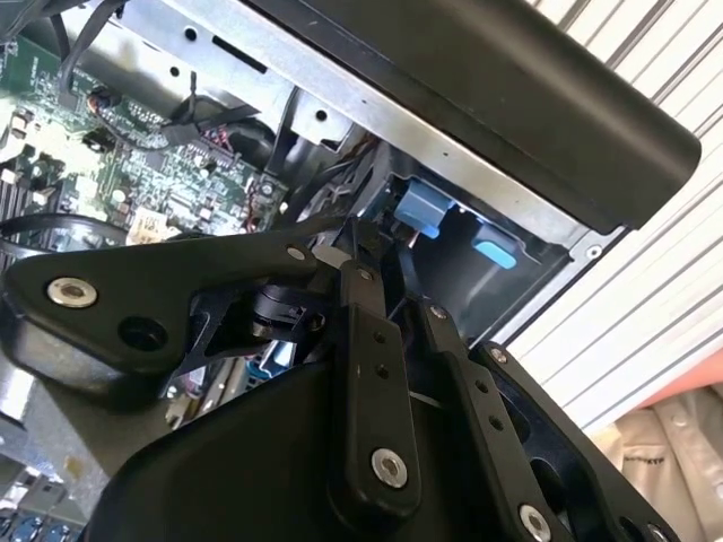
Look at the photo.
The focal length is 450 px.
### What's the depth of the spot at 575,328 in this frame?
A. 74.8 cm
B. 37.9 cm
C. 19.2 cm
D. 147.8 cm
B.

### What's the depth of the spot at 272,46 in this frame?
A. 18.9 cm
B. 11.9 cm
C. 7.5 cm
D. 30.0 cm
B.

### What's the depth of the spot at 608,41 in this frame?
A. 67.1 cm
B. 42.0 cm
C. 26.3 cm
C.

### What's the depth of the spot at 125,460 in this frame?
A. 41.1 cm
B. 21.8 cm
C. 11.6 cm
D. 6.1 cm
D.

### What's the depth of the spot at 206,338 in this frame?
A. 5.9 cm
B. 9.3 cm
B.

